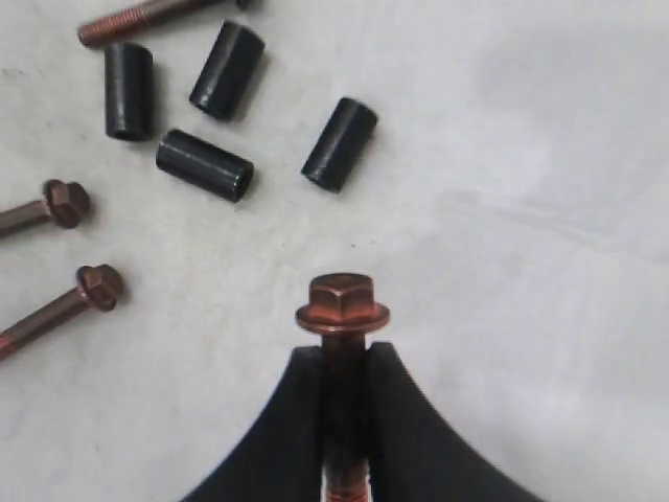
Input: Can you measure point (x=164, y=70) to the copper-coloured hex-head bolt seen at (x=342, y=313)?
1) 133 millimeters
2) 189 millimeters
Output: 2) 189 millimeters
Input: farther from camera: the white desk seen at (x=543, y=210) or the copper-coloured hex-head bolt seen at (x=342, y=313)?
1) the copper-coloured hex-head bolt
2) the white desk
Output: 2) the white desk
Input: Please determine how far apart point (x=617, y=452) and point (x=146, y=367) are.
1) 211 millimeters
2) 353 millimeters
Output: 1) 211 millimeters
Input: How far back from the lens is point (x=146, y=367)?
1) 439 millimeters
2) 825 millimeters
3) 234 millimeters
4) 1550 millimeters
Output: 3) 234 millimeters
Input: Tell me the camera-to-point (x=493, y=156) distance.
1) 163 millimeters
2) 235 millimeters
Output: 2) 235 millimeters
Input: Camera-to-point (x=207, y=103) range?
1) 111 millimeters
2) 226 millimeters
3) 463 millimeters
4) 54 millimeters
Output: 2) 226 millimeters
